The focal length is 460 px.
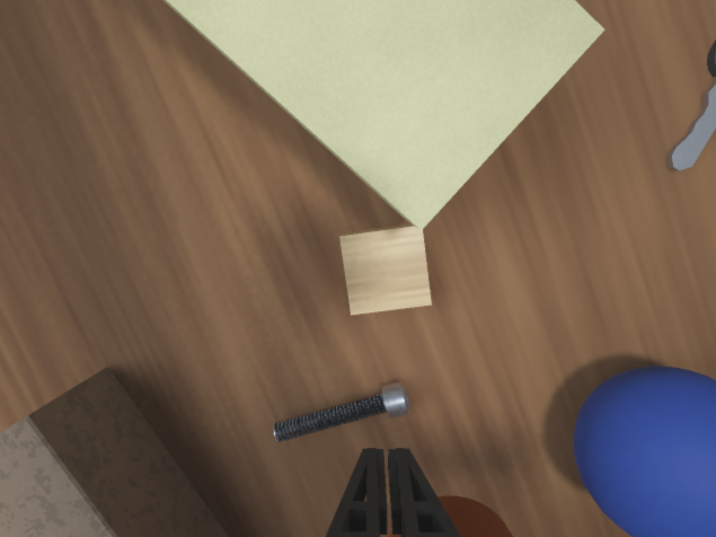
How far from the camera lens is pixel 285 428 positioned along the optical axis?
6.83 inches

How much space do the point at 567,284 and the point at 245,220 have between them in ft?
0.40

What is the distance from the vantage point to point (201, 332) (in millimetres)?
179

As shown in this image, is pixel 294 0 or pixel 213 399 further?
pixel 213 399

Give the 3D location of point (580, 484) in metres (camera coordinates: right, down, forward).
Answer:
(0.088, 0.086, 0.181)

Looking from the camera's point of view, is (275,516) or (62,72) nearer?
(62,72)

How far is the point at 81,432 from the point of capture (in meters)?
0.15

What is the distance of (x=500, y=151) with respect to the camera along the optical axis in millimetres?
164

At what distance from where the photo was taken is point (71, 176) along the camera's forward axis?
17.2 cm

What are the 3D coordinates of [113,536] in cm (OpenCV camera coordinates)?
(-7.7, 8.5, 14.5)

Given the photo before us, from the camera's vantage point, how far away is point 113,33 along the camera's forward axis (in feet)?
0.54

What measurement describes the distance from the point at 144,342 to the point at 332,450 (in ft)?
0.28

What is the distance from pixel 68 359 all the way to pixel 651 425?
0.21m

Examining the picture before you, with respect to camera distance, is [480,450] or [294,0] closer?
[294,0]

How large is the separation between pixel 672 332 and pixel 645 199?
5.1 centimetres

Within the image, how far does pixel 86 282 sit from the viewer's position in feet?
0.58

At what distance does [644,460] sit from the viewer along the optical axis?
12.9cm
